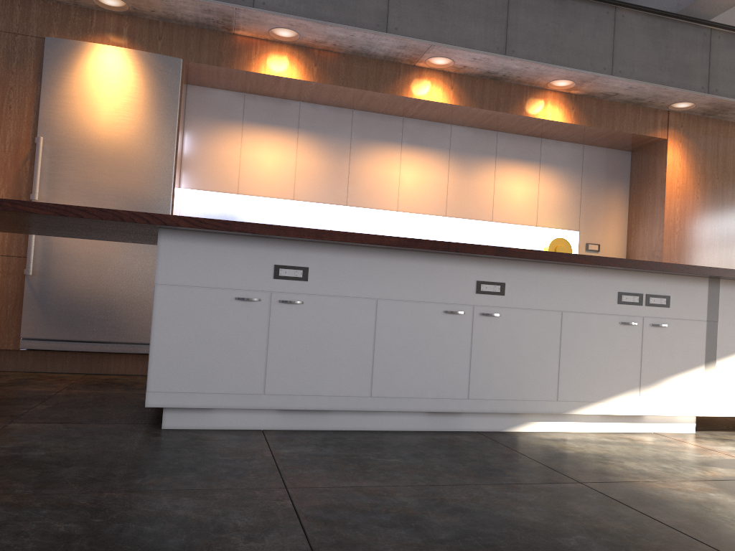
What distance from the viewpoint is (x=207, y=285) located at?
9.56 ft

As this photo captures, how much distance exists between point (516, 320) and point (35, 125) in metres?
3.75

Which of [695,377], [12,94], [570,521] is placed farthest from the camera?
[12,94]

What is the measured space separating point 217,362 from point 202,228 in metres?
0.62

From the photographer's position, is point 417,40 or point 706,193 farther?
point 706,193

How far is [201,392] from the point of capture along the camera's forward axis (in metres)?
2.90

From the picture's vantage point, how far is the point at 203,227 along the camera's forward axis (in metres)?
2.80

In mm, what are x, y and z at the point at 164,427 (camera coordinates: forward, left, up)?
(2905, 1053, -634)

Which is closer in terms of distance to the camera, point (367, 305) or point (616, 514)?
point (616, 514)

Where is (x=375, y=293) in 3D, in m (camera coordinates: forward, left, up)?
(3.14, 0.10, -0.02)

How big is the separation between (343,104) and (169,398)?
363 centimetres

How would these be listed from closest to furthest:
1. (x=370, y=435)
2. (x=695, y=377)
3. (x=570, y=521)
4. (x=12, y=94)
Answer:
(x=570, y=521) → (x=370, y=435) → (x=695, y=377) → (x=12, y=94)

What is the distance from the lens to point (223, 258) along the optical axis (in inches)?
116

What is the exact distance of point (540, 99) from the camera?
228 inches

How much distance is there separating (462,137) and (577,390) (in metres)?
3.39

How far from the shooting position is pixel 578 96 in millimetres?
5895

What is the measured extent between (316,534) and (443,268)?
70.4 inches

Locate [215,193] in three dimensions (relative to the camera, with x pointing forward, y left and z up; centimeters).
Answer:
(556, 157, 84)

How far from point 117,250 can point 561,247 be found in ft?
13.0

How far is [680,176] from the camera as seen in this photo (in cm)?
619

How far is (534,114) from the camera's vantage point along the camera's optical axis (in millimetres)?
5766

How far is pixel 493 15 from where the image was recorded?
16.8ft

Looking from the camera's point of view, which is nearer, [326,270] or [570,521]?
[570,521]
